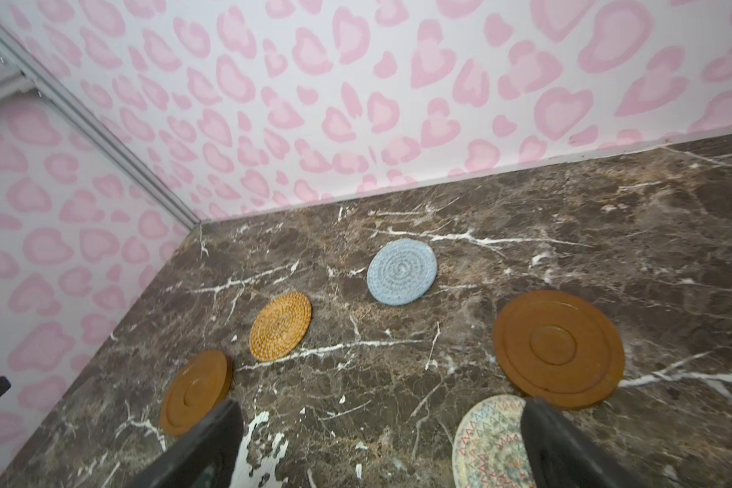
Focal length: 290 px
1. What lateral correction lines the TCP up with the brown wooden coaster at (558, 344)?
Roughly 17.6 centimeters to the right for the brown wooden coaster at (558, 344).
2. In this wrist-cam shot, is the grey-blue coaster at (403, 265) on the left or the right side of the fingers?
The answer is right.
3. How far forward, along the gripper's axis, is the brown wooden coaster at (558, 344) from the tips of the jaws?
About 14.8 centimeters, forward only.
4. How far is the grey-blue coaster at (403, 265) beyond where the jaws currently end, along the gripper axis?
It's 29.8 centimeters.
